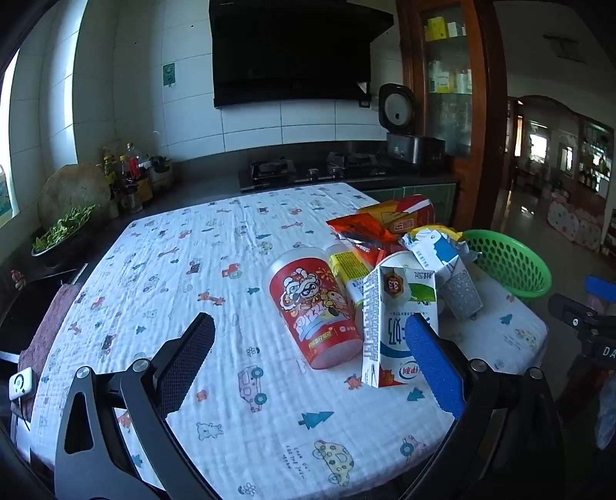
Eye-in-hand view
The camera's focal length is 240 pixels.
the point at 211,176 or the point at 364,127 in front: the point at 211,176
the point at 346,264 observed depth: 11.7 in
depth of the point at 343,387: 8.1 in
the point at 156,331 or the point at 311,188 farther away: the point at 311,188
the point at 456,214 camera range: 47.1 in
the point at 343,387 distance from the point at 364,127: 58.7 in
